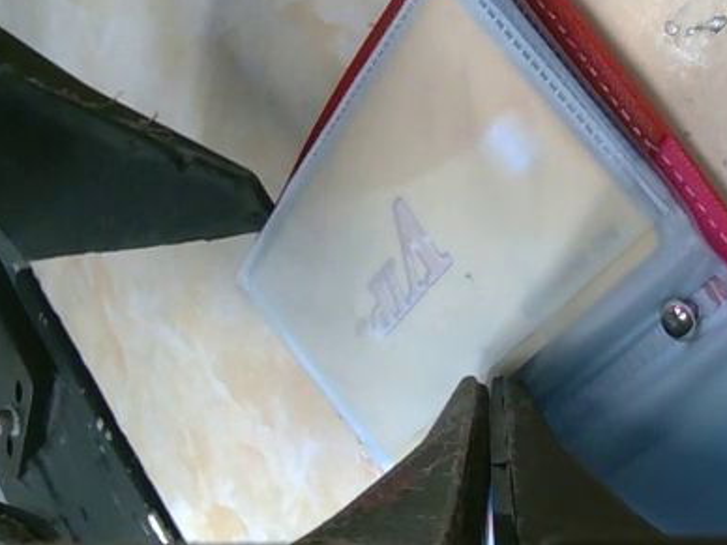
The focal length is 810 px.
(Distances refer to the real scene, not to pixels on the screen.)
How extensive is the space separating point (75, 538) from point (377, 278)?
0.252 metres

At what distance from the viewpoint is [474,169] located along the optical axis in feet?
0.441

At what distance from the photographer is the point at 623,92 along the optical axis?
119mm

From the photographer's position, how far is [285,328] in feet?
0.612

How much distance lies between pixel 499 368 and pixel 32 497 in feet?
0.982

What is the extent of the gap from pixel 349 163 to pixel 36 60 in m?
0.070

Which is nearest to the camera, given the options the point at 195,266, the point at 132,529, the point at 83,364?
the point at 195,266

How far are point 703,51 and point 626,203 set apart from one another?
0.025 meters

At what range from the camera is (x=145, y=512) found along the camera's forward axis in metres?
0.300

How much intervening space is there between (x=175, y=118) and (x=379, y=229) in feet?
0.346

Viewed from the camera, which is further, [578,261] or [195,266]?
[195,266]

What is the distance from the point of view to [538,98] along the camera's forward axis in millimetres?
122

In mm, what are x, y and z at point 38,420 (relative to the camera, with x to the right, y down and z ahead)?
(-127, 59, 352)

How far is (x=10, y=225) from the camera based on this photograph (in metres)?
0.201

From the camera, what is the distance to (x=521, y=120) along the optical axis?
0.411ft

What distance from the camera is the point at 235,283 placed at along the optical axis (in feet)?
0.749

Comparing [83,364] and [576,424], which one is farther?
[83,364]

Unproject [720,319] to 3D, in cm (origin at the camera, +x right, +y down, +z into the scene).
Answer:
(5.2, 0.7, 11.2)

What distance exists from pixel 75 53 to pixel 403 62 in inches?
7.01

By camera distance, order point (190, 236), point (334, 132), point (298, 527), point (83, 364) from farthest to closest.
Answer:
point (83, 364) → point (298, 527) → point (190, 236) → point (334, 132)

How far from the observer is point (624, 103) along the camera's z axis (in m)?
0.119

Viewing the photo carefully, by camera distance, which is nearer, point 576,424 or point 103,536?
point 576,424

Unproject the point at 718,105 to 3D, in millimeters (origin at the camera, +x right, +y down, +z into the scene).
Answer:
(51, -24, 111)
